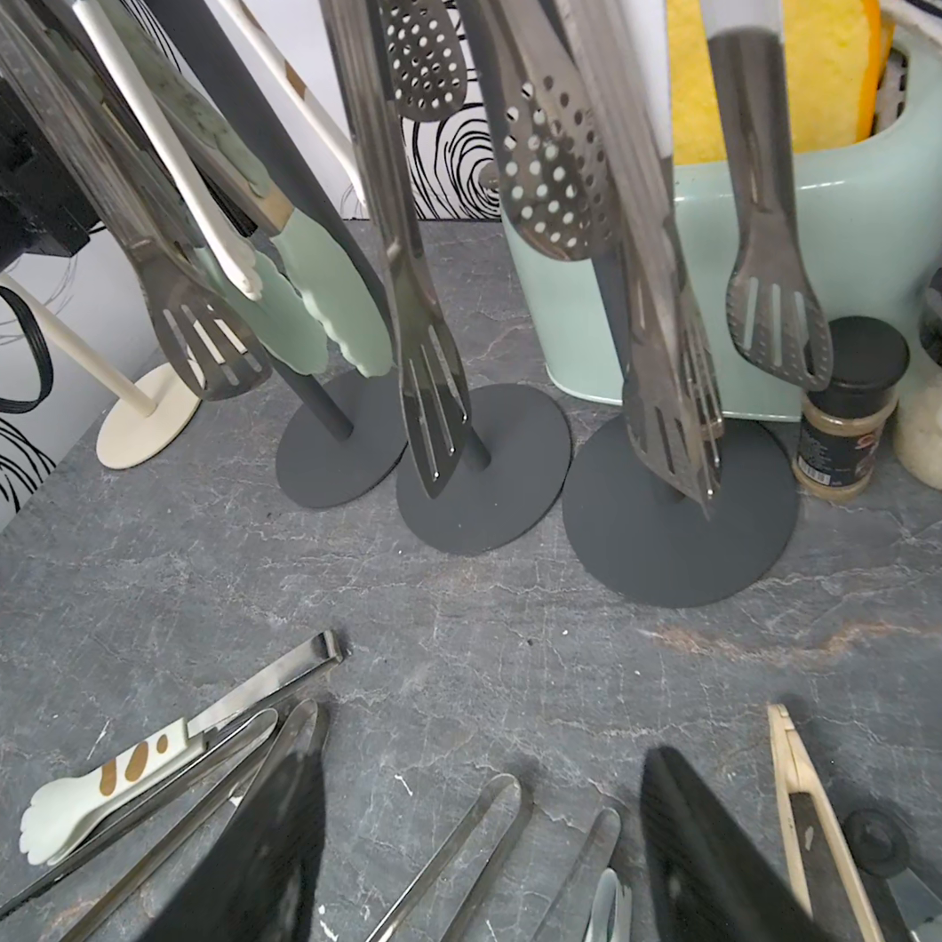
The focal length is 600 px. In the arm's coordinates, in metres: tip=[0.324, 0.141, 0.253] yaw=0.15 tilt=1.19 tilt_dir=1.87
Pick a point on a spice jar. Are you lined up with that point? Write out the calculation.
Spice jar: at (849, 412)
Going straight down, the gripper lands at: (670, 906)
Offset right in the picture ≈ 0.124 m
Offset up in the picture ≈ 0.167 m
Picture right, in the arm's axes = (cos(yaw), sin(yaw)) = (cos(0.15), sin(0.15)) = (0.989, 0.149)
Picture up, in the arm's axes = (-sin(yaw), cos(yaw)) = (-0.149, 0.989)
Move = offset right * picture right + offset up * picture up = 0.124 * (0.989, 0.149) + 0.167 * (-0.149, 0.989) = (0.098, 0.184) m
New position = tip + move = (0.324, 0.141) + (0.098, 0.184) = (0.422, 0.325) m
Distance to move = sqrt(0.098^2 + 0.184^2) = 0.208 m
Lined up (within 0.02 m)? 0.208 >= 0.02, so no
